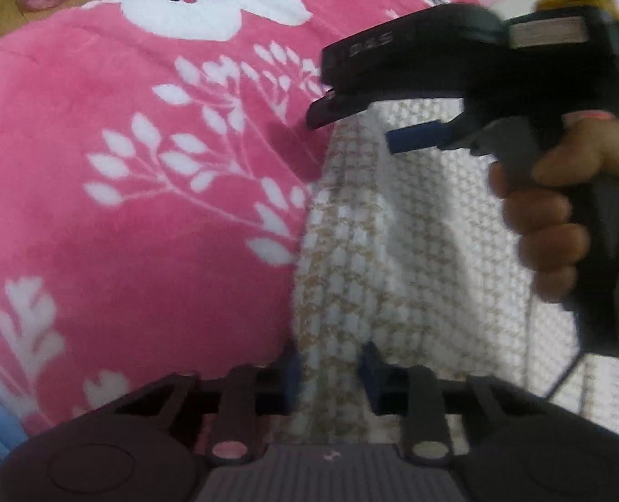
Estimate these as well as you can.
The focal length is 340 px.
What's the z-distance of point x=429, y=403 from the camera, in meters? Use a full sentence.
The camera is separated from point x=429, y=403 by 0.076 m.
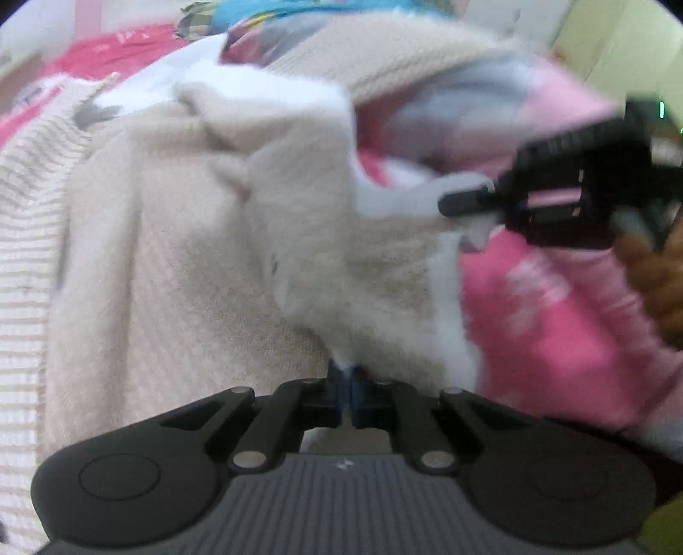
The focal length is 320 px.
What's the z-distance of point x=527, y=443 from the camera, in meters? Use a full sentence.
The camera is separated from point x=527, y=443 by 0.061 m.
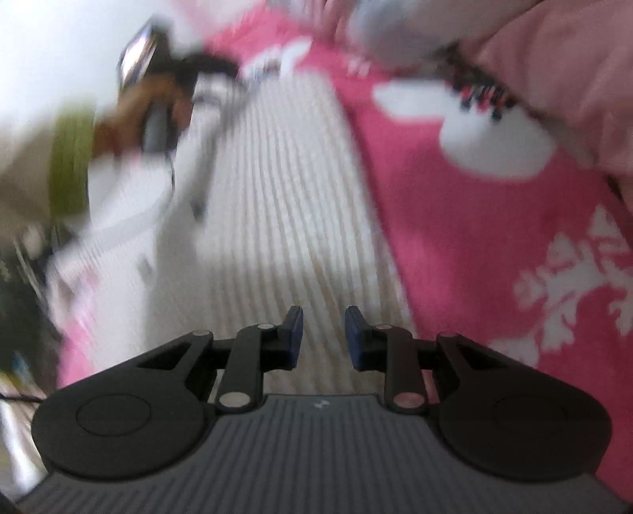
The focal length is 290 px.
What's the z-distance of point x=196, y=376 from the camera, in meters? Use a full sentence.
The camera is separated from point x=196, y=376 by 0.073 m.
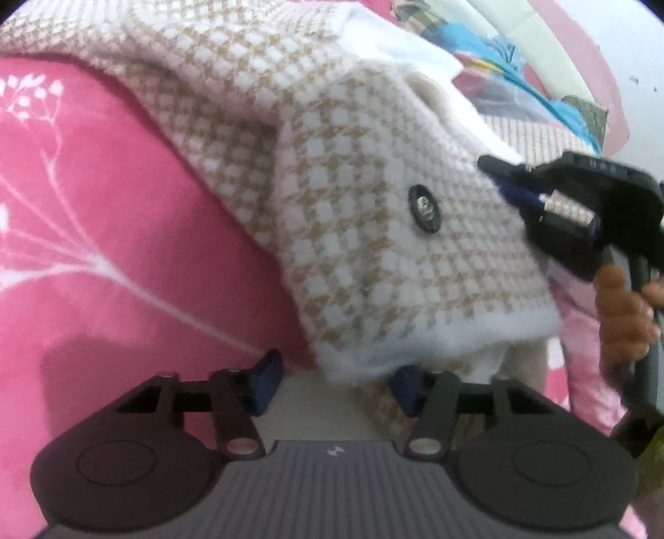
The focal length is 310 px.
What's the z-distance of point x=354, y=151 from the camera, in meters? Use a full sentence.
The camera is separated from point x=354, y=151 by 0.124 m.
